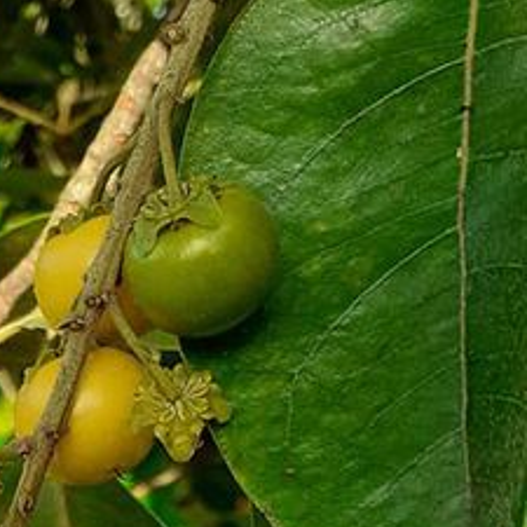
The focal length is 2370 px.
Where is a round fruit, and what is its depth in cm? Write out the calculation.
Position in the image: (207, 268)
Endpoints: (144, 312), (272, 221)
Size in the image = √((272 − 144)² + (312 − 221)²) = 157 px
Physical size ≈ 2.0 cm
Distance from the camera = focal length × physical size / size in the image = 2370 × 2.0 / 157 = 30.2 cm
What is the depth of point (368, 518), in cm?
29.4
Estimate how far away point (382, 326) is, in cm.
30.3
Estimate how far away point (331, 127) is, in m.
0.313
